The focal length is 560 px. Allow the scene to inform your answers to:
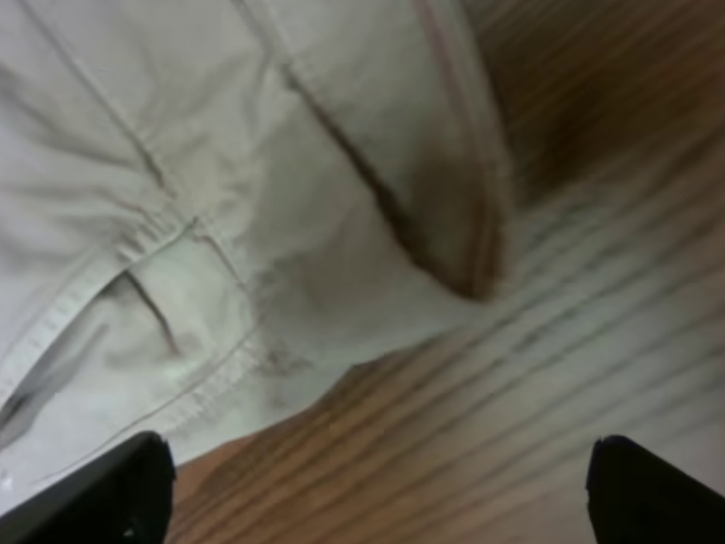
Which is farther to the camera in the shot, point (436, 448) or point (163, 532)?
point (436, 448)

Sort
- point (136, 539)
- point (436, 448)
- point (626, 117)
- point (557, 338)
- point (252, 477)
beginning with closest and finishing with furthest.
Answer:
point (136, 539) → point (626, 117) → point (557, 338) → point (436, 448) → point (252, 477)

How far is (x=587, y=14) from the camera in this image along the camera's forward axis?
4.50 inches

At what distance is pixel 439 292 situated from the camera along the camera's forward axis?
0.104 meters

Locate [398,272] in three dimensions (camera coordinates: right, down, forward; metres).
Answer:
(0.007, 0.000, 0.109)

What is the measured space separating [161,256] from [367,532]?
0.390 feet

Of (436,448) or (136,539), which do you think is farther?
(436,448)

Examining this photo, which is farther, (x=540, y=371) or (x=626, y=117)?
(x=540, y=371)

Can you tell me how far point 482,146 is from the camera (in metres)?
0.130

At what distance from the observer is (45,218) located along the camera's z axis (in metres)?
0.138

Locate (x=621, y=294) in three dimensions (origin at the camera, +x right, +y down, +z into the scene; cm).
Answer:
(6.6, 0.6, 13.9)

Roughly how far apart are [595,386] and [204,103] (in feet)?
0.409

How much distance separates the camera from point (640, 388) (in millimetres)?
149

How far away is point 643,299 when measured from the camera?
0.138 m

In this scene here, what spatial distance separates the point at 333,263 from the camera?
0.389 ft

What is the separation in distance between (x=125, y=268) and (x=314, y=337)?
54 millimetres

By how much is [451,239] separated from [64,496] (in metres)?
0.095

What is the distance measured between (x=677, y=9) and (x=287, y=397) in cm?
12.4

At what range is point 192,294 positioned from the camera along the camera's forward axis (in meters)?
0.143

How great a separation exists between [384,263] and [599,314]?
6.6cm

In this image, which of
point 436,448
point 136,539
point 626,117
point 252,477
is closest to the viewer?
point 136,539

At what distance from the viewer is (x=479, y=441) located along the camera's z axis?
0.167m

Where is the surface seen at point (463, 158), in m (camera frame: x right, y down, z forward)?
(0.024, -0.027, 0.132)
